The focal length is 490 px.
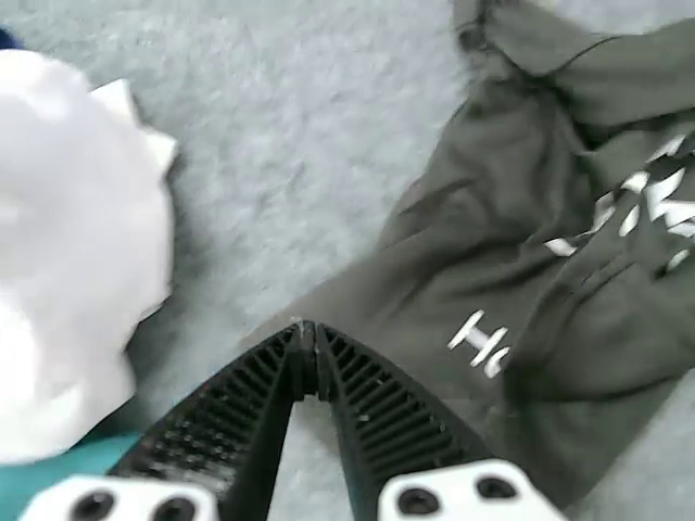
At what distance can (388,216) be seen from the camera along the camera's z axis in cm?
27.7

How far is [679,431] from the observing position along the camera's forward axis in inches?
10.03

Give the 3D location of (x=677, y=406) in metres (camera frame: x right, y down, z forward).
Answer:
(0.177, 0.079, 0.256)

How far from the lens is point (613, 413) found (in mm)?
243

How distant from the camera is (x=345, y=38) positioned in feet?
0.960

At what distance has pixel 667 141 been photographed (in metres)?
0.255

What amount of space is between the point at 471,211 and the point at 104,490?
0.725ft

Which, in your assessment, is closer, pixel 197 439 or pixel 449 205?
pixel 197 439

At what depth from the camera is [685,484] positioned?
0.252 m

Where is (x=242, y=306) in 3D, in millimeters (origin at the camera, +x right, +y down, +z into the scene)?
(-53, 30, 282)

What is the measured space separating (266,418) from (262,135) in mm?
218

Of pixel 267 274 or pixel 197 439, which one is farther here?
pixel 267 274

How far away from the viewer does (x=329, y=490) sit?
26.6cm

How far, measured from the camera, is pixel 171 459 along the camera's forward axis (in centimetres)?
8.4

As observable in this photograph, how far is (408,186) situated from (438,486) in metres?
0.215

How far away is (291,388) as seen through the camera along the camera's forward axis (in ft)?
0.395

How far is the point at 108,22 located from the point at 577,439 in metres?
0.358

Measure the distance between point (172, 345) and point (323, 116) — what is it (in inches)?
6.22

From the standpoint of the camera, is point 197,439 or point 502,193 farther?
point 502,193

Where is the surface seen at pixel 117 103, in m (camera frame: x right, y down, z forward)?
(-0.128, -0.090, 0.294)

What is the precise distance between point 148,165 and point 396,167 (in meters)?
0.140
